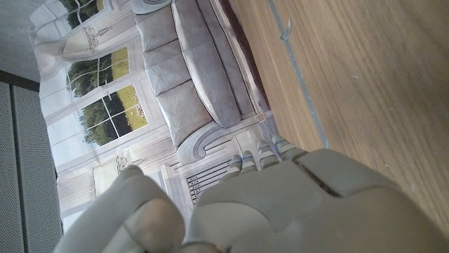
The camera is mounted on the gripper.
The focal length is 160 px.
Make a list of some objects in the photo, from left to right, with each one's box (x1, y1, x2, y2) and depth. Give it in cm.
printed living room backdrop: [30, 0, 107, 44], 69.6 cm
printed living room backdrop: [48, 84, 148, 166], 58.1 cm
printed living room backdrop: [66, 47, 129, 98], 60.3 cm
grey tape strip: [280, 19, 292, 42], 26.3 cm

